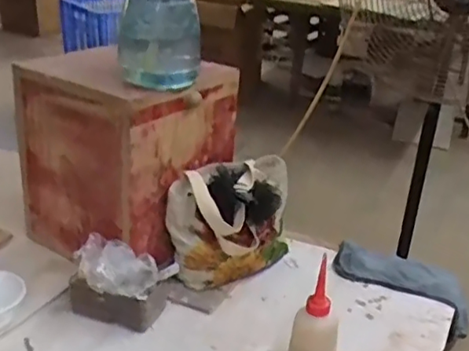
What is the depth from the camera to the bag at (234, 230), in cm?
96.4
